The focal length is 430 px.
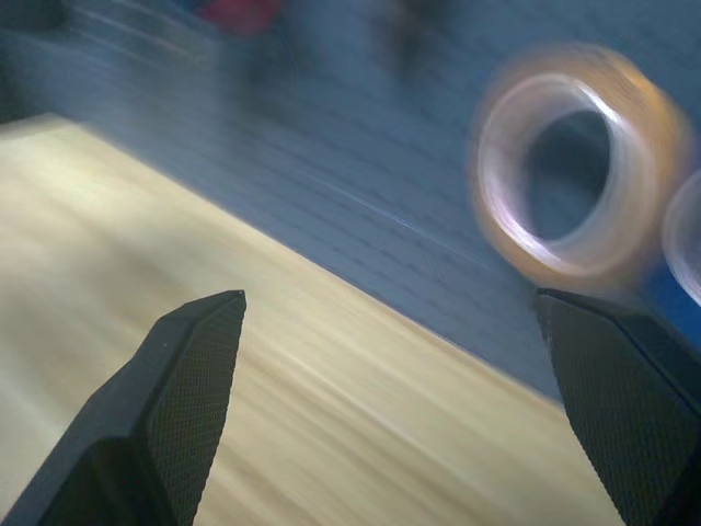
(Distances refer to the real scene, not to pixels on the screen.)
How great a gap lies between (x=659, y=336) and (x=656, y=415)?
1.3 cm

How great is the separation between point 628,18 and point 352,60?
0.480 ft

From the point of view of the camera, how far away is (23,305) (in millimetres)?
300

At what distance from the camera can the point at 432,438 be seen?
26.4 centimetres

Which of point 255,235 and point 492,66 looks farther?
point 255,235

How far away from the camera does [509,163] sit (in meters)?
0.226

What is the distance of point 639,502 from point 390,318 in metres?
0.266

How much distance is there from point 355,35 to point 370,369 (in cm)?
21.5

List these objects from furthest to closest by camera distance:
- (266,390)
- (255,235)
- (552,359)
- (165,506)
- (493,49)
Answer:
(255,235) > (266,390) > (493,49) > (552,359) > (165,506)

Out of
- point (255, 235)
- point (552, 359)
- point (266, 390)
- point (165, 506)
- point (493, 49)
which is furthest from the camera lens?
point (255, 235)

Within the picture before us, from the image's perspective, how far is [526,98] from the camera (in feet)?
0.668

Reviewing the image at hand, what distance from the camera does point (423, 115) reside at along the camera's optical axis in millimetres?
254

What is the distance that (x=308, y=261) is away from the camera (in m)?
0.370

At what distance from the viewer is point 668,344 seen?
0.067m

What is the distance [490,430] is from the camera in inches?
10.82

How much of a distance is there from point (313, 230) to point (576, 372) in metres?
0.295

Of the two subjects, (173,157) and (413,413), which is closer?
(413,413)

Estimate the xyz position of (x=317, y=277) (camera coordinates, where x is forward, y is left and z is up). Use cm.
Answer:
(35.6, 2.5, -1.4)

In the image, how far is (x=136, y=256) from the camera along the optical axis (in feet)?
1.143

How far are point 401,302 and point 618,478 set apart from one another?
280mm

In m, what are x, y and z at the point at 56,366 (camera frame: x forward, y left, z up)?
(0.265, 0.184, -0.067)

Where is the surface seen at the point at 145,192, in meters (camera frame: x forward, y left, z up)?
(0.423, 0.202, 0.068)
